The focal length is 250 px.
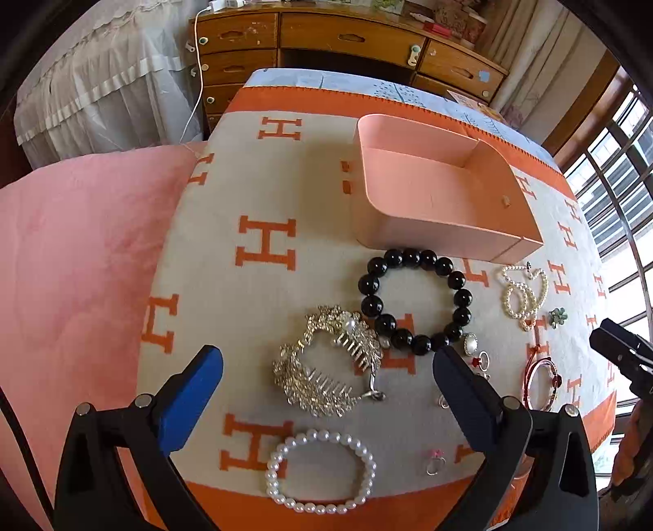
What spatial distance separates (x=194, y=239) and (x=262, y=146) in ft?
0.393

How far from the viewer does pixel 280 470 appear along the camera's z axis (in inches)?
5.08

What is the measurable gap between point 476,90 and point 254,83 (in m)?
0.885

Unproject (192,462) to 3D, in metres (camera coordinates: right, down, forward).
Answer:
(-0.093, 0.129, 0.121)

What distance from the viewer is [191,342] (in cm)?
15.4

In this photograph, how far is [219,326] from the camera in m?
0.161

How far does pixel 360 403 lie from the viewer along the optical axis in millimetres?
152

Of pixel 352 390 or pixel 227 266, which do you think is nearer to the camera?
pixel 352 390

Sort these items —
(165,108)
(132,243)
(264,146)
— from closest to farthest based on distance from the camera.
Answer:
(264,146) < (132,243) < (165,108)

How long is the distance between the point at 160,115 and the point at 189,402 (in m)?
1.143

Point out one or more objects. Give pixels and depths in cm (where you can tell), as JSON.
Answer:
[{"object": "black bead bracelet", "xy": [416, 300]}, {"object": "pink cushion", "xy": [81, 265]}, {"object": "white pearl bracelet", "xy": [320, 470]}, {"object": "red cord bangle", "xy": [542, 381]}, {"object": "pink tray", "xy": [412, 228], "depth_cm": 16.6}, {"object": "green flower brooch", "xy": [557, 317]}]

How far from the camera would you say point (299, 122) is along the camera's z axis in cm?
24.9

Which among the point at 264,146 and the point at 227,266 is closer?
the point at 227,266

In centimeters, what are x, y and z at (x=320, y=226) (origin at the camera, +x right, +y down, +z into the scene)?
(-0.4, -4.1, 19.8)

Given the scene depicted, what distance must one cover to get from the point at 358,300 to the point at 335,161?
13.9cm

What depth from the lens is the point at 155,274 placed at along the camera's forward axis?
0.169 m

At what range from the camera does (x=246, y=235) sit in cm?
18.8

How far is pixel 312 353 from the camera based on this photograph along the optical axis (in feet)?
0.531
